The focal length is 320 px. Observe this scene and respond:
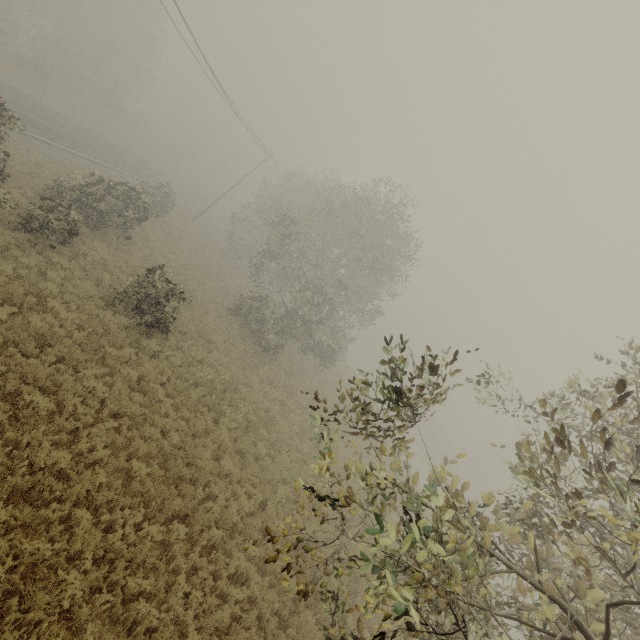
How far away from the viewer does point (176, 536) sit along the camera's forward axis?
8.48 meters

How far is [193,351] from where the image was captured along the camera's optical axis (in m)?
15.5

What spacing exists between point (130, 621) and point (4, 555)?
8.75 ft

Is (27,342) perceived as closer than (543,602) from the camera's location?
No

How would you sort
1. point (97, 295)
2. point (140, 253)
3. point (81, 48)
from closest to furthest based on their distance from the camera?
point (97, 295) → point (140, 253) → point (81, 48)

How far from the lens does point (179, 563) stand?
796 cm

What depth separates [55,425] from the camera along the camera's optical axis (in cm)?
818

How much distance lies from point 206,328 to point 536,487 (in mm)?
16649

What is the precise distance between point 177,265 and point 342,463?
1699 cm

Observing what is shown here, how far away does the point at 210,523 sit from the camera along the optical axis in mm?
9500

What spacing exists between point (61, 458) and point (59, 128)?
2876 centimetres

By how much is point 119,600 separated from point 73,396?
549 cm

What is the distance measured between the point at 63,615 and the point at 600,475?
9353 mm

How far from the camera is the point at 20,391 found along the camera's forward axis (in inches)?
319

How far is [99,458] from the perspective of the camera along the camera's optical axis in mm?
8500

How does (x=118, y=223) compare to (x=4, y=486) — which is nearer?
(x=4, y=486)

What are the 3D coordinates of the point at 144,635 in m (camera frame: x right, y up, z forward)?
(-3.64, -6.54, 6.63)

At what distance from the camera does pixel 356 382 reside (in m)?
5.45

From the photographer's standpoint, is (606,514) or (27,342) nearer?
(606,514)

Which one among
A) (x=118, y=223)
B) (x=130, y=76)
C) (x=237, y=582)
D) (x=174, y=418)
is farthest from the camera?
(x=130, y=76)

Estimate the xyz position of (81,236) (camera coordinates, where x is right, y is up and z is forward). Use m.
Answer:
(-11.83, 4.14, 15.88)
